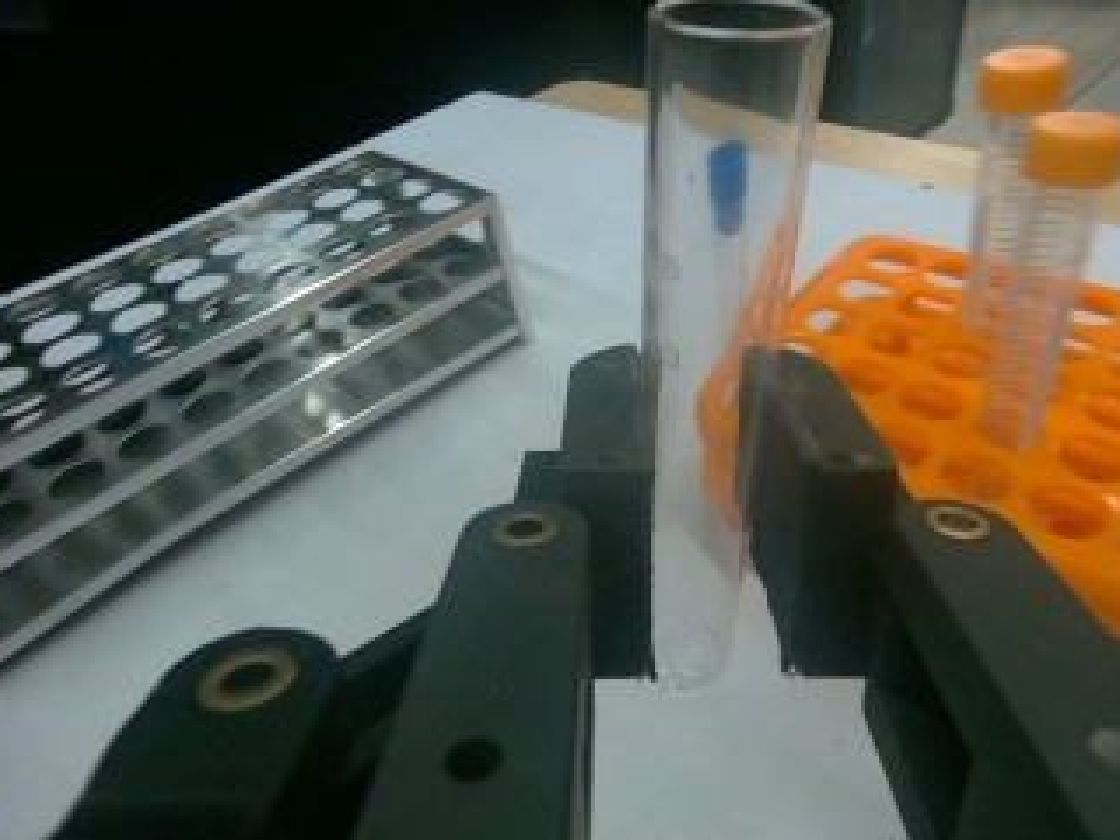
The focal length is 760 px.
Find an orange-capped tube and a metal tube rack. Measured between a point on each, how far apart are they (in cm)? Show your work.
Orange-capped tube: pixel (1079, 141), depth ≈ 15.9 cm
Metal tube rack: pixel (127, 397), depth ≈ 24.2 cm
Difference across the image ≈ 26.2 cm
Depth difference = 24.2 - 15.9 = 8.3 cm
Straight-line distance = √(difference across the image² + depth difference²) = √(26.2² + 8.3²) = 27.5 cm
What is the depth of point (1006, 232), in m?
0.22
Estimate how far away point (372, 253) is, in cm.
28.5
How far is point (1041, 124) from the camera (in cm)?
16.5
